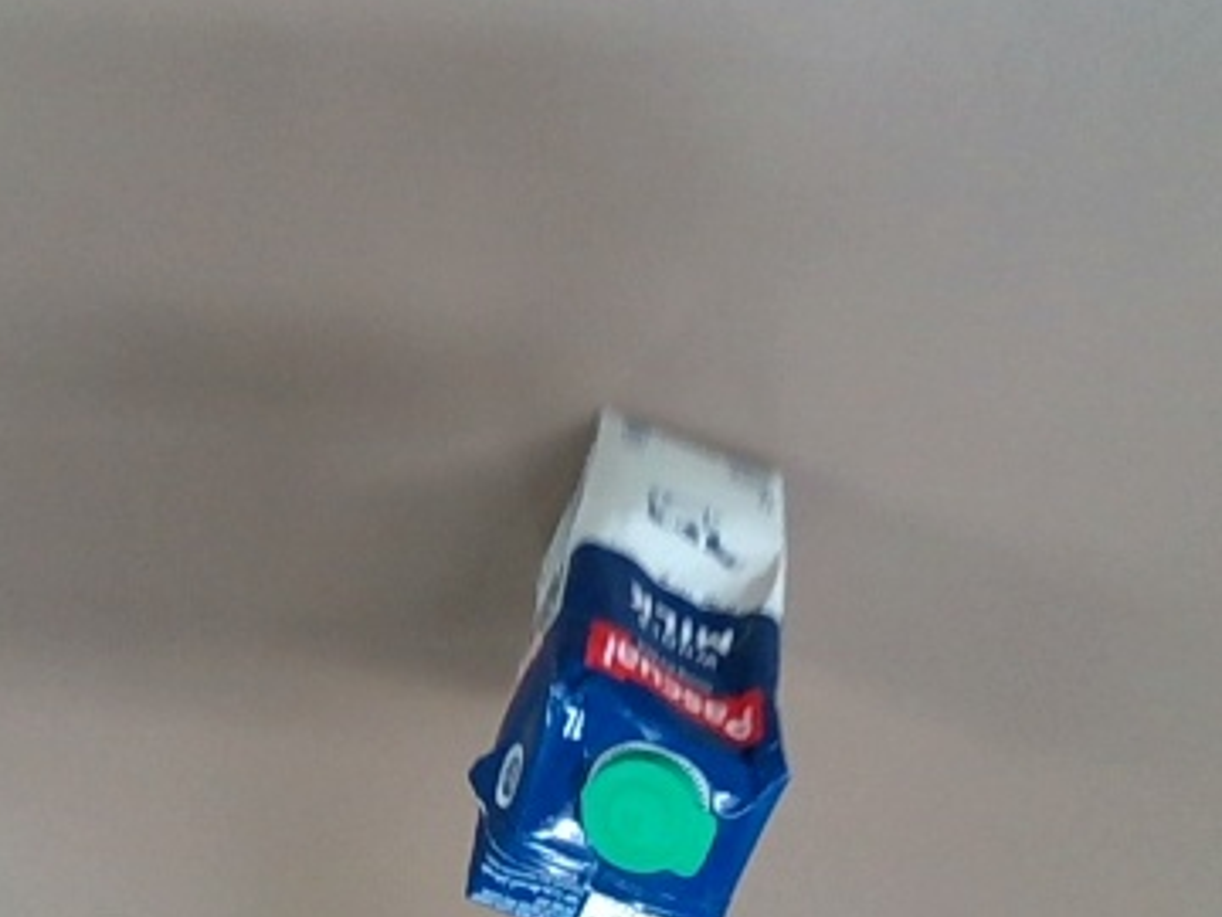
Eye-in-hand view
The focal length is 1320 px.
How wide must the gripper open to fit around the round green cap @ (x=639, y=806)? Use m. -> Approximately 0.034 m
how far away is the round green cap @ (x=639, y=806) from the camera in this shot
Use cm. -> Approximately 34.2 cm
